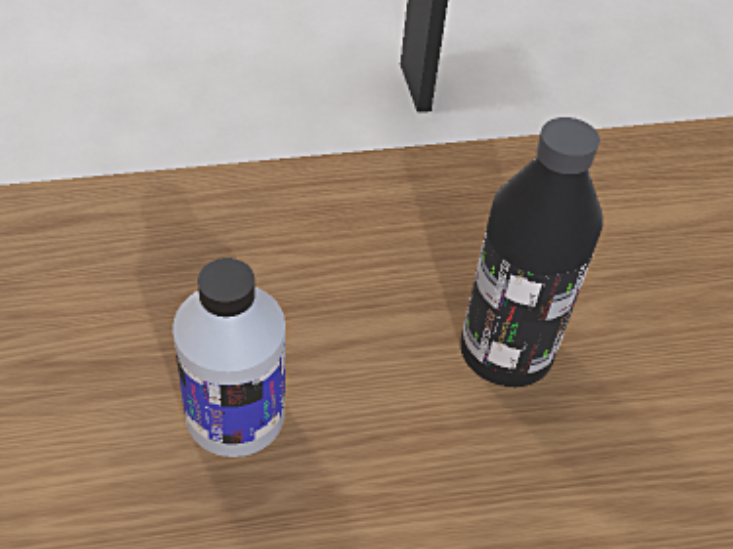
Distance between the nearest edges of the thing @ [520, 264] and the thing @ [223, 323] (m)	0.123
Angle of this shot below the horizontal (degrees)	49
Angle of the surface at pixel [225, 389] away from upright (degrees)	0
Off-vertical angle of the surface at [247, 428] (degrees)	0
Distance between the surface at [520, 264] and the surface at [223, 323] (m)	0.168
